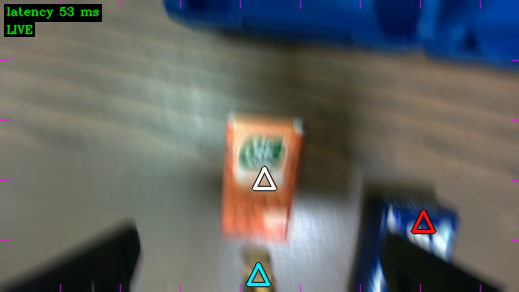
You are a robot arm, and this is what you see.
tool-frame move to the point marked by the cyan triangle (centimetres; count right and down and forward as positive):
[0, 6, 3]
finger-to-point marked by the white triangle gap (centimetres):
4
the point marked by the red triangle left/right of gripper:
right
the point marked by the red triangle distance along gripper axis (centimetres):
3
